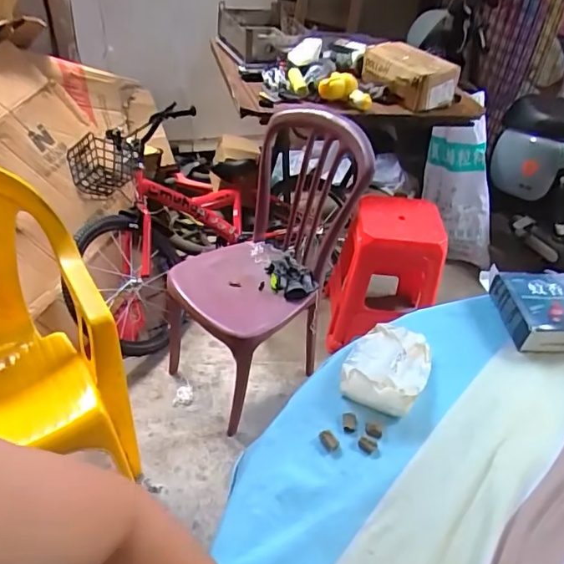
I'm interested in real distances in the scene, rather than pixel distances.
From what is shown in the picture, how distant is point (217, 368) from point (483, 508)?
1394 millimetres

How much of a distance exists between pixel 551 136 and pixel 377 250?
1.26 metres

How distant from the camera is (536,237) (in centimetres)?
250.2

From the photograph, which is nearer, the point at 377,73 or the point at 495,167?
the point at 377,73

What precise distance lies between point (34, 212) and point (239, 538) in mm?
1040

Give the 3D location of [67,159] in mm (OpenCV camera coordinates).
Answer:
(-805, -456, 1926)

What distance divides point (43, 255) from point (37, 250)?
1.07 inches

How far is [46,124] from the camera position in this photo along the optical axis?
2.02 metres

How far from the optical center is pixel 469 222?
2466mm

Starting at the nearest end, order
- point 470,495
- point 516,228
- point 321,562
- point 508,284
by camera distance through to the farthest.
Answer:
point 321,562, point 470,495, point 508,284, point 516,228

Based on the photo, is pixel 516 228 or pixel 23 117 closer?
pixel 23 117

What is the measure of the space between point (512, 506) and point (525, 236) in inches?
86.54

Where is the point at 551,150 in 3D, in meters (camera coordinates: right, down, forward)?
(1.235, -0.596, 2.318)

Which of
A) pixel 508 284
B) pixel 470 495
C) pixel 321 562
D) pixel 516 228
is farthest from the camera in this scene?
pixel 516 228

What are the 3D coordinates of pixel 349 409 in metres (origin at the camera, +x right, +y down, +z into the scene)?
(0.094, 0.176, 0.681)

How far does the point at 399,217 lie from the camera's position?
184.0 cm

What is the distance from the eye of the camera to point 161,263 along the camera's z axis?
83.46 inches

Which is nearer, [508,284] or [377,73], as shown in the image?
[508,284]

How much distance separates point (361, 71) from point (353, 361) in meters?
1.63

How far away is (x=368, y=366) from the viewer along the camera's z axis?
69.9 cm

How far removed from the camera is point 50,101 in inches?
80.35

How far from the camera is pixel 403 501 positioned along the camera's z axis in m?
0.58

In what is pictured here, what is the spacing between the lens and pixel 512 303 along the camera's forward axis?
829mm
